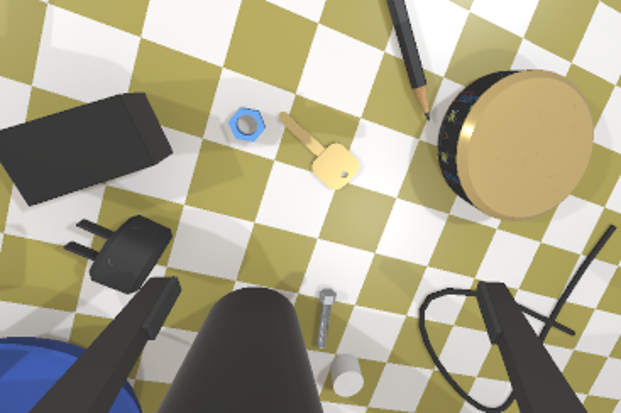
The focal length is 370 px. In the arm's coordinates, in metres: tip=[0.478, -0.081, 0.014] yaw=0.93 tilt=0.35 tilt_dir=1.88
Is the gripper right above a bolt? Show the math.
Bolt: at (325, 315)
Where the gripper would land: (309, 201)
Gap right in the picture ~ 0.008 m
Gap up in the picture ~ -0.073 m
Picture right, in the arm's axes = (cos(yaw), sin(yaw)) = (cos(0.93), sin(0.93)) = (0.598, 0.802)
Picture up, in the arm's axes = (-sin(yaw), cos(yaw)) = (-0.802, 0.598)
Move = gap right * picture right + gap up * picture up = 0.008 * (0.598, 0.802) + (-0.073) * (-0.802, 0.598) = (0.063, -0.037) m
Target = tip + move = (0.478, -0.081) + (0.063, -0.037) = (0.541, -0.118) m
Distance to move = sqrt(0.063**2 + (-0.037)**2) = 0.073 m
Lined up (within 0.02 m)? 0.073 >= 0.02, so no
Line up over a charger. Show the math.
Charger: at (124, 253)
Where the gripper would land: (309, 201)
Gap right in the picture ~ -0.086 m
Gap up in the picture ~ -0.008 m
Picture right, in the arm's axes = (cos(yaw), sin(yaw)) = (cos(0.93), sin(0.93)) = (0.598, 0.802)
Picture up, in the arm's axes = (-sin(yaw), cos(yaw)) = (-0.802, 0.598)
Move = gap right * picture right + gap up * picture up = -0.086 * (0.598, 0.802) + (-0.008) * (-0.802, 0.598) = (-0.045, -0.074) m
Target = tip + move = (0.478, -0.081) + (-0.045, -0.074) = (0.433, -0.155) m
Distance to move = sqrt((-0.045)**2 + (-0.074)**2) = 0.087 m
Lined up to begin with (within 0.02 m)? 0.087 >= 0.02, so no
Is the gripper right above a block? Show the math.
Block: at (80, 146)
Where the gripper would land: (309, 201)
Gap right in the picture ~ -0.098 m
Gap up in the picture ~ 0.039 m
Picture right, in the arm's axes = (cos(yaw), sin(yaw)) = (cos(0.93), sin(0.93)) = (0.598, 0.802)
Picture up, in the arm's axes = (-sin(yaw), cos(yaw)) = (-0.802, 0.598)
Move = gap right * picture right + gap up * picture up = -0.098 * (0.598, 0.802) + 0.039 * (-0.802, 0.598) = (-0.090, -0.055) m
Target = tip + move = (0.478, -0.081) + (-0.090, -0.055) = (0.388, -0.136) m
Distance to move = sqrt((-0.090)**2 + (-0.055)**2) = 0.105 m
Lined up (within 0.02 m)? 0.105 >= 0.02, so no
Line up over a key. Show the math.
Key: at (325, 158)
Where the gripper would land: (309, 201)
Gap right in the picture ~ 0.009 m
Gap up in the picture ~ 0.027 m
Picture right, in the arm's axes = (cos(yaw), sin(yaw)) = (cos(0.93), sin(0.93)) = (0.598, 0.802)
Picture up, in the arm's axes = (-sin(yaw), cos(yaw)) = (-0.802, 0.598)
Move = gap right * picture right + gap up * picture up = 0.009 * (0.598, 0.802) + 0.027 * (-0.802, 0.598) = (-0.016, 0.023) m
Target = tip + move = (0.478, -0.081) + (-0.016, 0.023) = (0.462, -0.058) m
Distance to move = sqrt((-0.016)**2 + 0.023**2) = 0.028 m
Lined up to begin with (within 0.02 m)? 0.028 >= 0.02, so no
